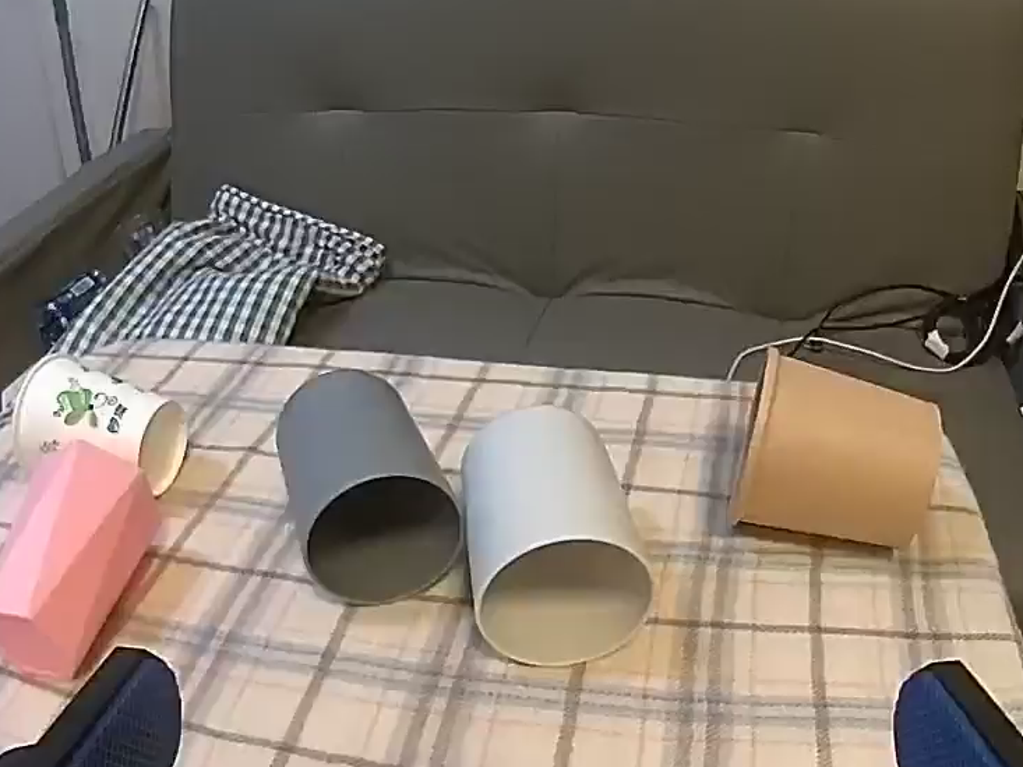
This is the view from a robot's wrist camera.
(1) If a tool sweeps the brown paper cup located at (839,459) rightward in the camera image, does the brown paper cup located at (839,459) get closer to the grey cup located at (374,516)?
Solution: No
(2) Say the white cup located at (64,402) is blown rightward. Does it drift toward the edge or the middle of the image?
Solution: The middle
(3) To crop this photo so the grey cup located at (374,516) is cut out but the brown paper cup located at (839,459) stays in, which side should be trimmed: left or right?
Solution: Left
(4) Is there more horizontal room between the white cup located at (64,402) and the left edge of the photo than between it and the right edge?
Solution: No
